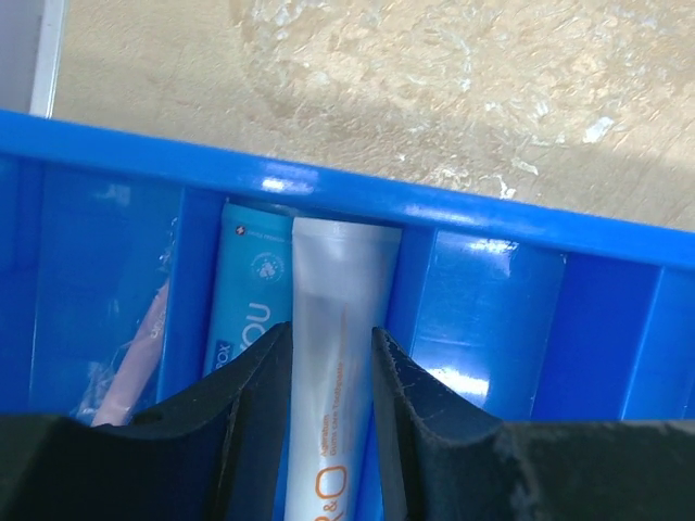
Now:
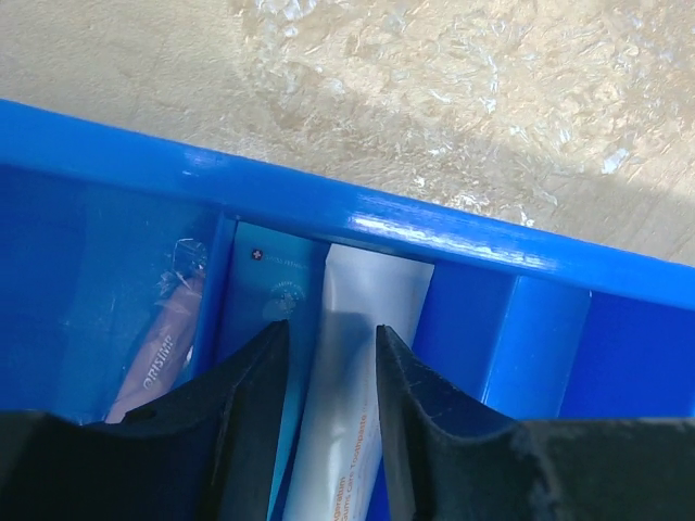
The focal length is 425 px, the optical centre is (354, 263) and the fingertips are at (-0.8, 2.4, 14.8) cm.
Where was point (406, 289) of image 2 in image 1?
[376, 254]
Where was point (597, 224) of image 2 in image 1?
[582, 192]
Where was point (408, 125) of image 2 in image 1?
[388, 107]
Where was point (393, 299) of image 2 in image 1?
[364, 264]
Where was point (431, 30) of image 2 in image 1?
[405, 22]
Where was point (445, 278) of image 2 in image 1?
[411, 238]
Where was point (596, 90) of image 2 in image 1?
[574, 63]
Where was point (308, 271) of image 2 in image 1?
[285, 243]
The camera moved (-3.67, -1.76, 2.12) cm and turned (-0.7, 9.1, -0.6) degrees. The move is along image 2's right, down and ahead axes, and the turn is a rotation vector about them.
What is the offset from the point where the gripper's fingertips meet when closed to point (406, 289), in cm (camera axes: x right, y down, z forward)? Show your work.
Same point in image 1: (376, 254)
Lens distortion: small
Corrected for the turn = (376, 254) rotated by (0.7, -9.1, 0.6) degrees = (308, 249)
Parallax in x = 308 - 406 = -98 px
Pixels from centre = 308 - 354 = -46 px
Depth = (focal length · move right - pixels from centre · move ahead) / parallax = (425 · (-3.67) - (-46) · 2.12) / (-98) = (-1559.75 - (-97.52)) / (-98) = -1462.23 / (-98) = 14.9 cm
Right of the camera = (x - centre x) · depth / focal length = (406 - 354) · 14.9 / 425 = 1.8 cm
Down from the camera = (y - centre y) · depth / focal length = (289 - 263) · 14.9 / 425 = 0.9 cm
From the fingertips = (right, down, depth) - fingertips = (1.8, 0.9, 14.9) - (-0.8, 2.4, 14.8) = (2.6, -1.5, 0.1) cm
Would closing now pinch that exact spot? maybe
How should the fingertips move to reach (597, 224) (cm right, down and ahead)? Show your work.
Same point in image 1: (582, 192)
Lens distortion: small
Corrected for the turn = (582, 192) rotated by (0.7, -9.1, 0.6) degrees = (502, 194)
Parallax in x = 502 - 597 = -95 px
Pixels from centre = 502 - 354 = 148 px
Depth = (focal length · move right - pixels from centre · move ahead) / parallax = (425 · (-3.67) - 148 · 2.12) / (-95) = (-1559.75 - 313.76) / (-95) = -1873.51 / (-95) = 19.7 cm
Right of the camera ≈ 11.4 cm
Down from the camera ≈ -1.9 cm
From the fingertips = (right, down, depth) - fingertips = (11.4, -1.9, 19.7) - (-0.8, 2.4, 14.8) = (12.2, -4.3, 4.9) cm
Would closing now pinch that exact spot? no
